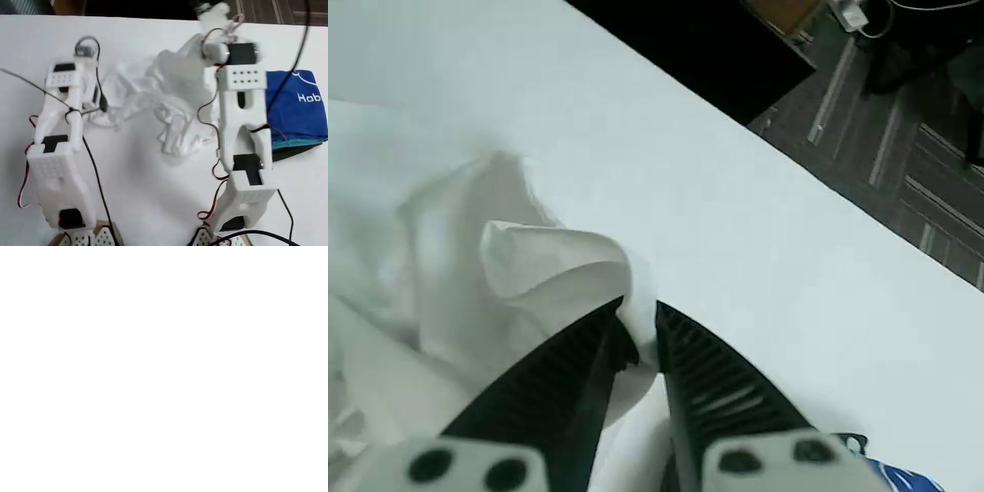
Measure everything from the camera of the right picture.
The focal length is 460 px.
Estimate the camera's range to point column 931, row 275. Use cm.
39.6 cm
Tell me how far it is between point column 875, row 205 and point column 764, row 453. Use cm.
146.8 cm
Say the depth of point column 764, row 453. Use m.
0.077 m
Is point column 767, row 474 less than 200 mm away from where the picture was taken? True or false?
true
